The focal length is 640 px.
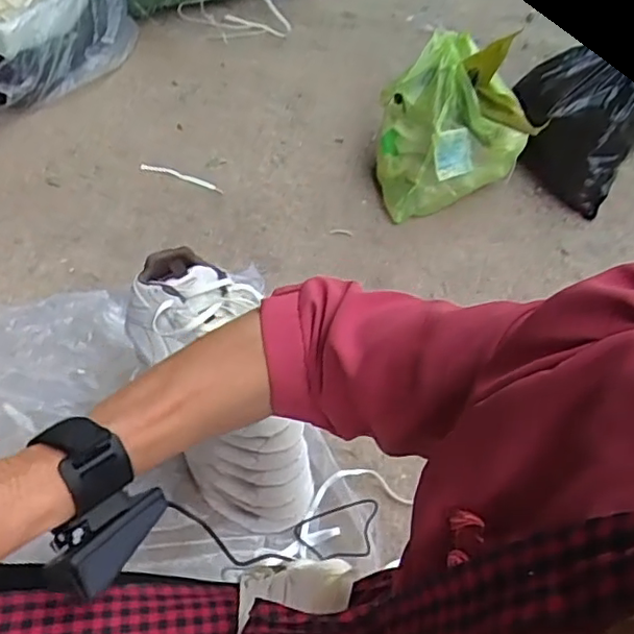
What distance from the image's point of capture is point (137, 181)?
1169mm

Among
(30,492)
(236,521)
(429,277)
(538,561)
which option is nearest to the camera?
(538,561)

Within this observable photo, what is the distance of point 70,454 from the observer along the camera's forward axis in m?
0.32

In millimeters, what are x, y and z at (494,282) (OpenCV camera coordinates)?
(309, -61, 1108)

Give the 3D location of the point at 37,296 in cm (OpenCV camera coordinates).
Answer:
(-43.3, -3.1, 98.7)

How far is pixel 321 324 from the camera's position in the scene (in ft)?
1.29

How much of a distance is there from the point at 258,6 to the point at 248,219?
0.65 m

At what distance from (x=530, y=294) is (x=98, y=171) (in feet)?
2.63

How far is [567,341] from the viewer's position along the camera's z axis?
0.27m

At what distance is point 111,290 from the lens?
101.9 centimetres

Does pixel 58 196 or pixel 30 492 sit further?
pixel 58 196

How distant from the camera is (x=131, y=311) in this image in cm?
72.7

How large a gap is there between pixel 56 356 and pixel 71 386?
5.5cm

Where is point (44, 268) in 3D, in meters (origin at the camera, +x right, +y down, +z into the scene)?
(-0.435, -0.077, 1.018)

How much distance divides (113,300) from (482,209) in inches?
27.15

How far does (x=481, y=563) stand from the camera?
26.0 centimetres

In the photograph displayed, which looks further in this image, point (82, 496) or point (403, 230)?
point (403, 230)

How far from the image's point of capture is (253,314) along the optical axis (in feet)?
1.36

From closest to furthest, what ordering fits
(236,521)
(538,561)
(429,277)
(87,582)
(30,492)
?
(538,561), (30,492), (87,582), (236,521), (429,277)

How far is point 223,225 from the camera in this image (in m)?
1.11

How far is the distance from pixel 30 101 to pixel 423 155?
29.38 inches

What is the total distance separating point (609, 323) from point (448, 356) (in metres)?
0.08
